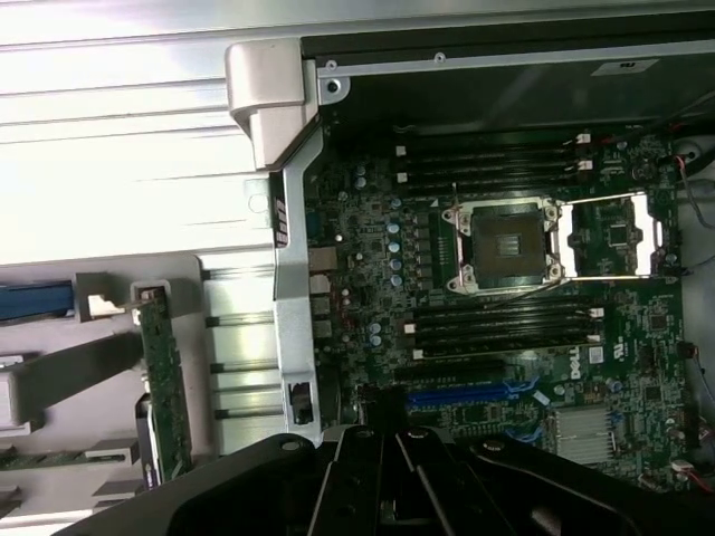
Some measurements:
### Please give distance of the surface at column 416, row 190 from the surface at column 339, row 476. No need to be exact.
0.29 m

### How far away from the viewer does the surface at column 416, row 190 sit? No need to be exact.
0.35 m

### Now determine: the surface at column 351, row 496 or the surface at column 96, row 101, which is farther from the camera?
the surface at column 96, row 101

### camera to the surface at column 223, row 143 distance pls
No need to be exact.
0.37 m

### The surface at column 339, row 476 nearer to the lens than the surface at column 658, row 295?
yes

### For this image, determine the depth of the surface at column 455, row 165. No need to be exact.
0.35 m

